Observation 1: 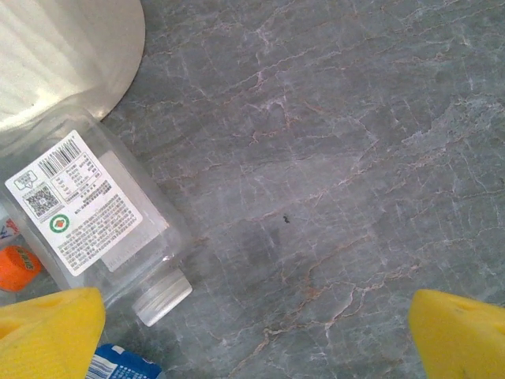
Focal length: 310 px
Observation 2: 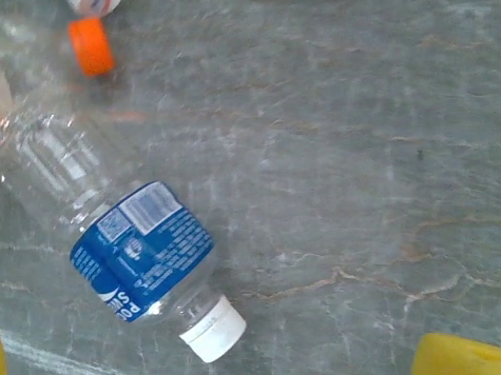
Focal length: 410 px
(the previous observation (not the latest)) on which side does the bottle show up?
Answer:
left
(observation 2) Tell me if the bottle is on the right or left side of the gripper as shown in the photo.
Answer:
left
